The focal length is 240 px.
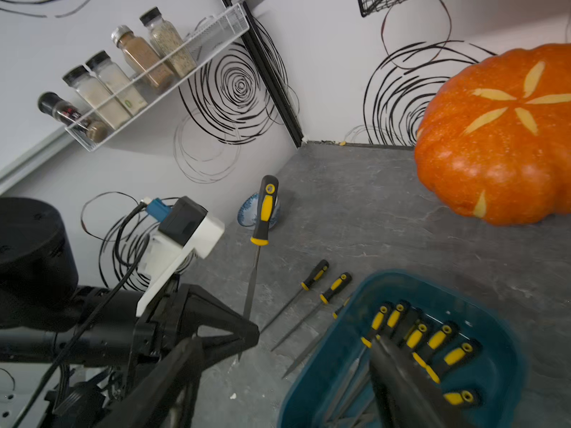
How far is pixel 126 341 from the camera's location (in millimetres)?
187

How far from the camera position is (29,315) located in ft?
0.52

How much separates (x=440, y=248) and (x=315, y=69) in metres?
0.52

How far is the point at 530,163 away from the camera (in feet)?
0.87

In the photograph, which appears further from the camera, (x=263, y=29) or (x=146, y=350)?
(x=263, y=29)

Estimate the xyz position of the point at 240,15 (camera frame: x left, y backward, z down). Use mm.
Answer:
(114, -604, -468)

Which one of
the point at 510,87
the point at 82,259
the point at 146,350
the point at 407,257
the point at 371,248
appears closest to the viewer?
the point at 146,350

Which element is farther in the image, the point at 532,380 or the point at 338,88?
the point at 338,88

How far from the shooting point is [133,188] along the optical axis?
606 mm

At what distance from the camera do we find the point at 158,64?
48.9 cm

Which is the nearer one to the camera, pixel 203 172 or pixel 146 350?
pixel 146 350

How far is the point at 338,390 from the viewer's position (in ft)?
1.01

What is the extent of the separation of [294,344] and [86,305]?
0.948 ft

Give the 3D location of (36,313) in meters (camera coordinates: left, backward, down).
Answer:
(0.169, -0.163, 0.063)

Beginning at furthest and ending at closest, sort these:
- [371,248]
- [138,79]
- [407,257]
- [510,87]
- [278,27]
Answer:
1. [278,27]
2. [138,79]
3. [371,248]
4. [407,257]
5. [510,87]

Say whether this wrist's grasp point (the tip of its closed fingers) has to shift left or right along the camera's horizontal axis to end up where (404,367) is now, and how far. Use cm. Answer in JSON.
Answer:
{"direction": "right", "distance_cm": 3.7}

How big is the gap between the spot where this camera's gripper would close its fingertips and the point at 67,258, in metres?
0.17

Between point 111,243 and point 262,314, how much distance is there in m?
0.44

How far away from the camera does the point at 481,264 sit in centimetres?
33.0

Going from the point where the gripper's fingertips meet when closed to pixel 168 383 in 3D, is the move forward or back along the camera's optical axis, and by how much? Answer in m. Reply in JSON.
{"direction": "back", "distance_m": 0.024}

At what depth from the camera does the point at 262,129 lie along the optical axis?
78.1 centimetres

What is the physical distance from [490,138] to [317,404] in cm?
37.5

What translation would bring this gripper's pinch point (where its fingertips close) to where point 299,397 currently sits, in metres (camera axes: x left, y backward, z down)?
(-0.016, -0.189, 0.153)

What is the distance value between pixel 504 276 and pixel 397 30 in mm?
428

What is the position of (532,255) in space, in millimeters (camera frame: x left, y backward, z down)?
(-319, -309, 50)

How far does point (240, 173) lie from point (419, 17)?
55.5 cm

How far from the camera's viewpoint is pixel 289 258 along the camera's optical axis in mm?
506
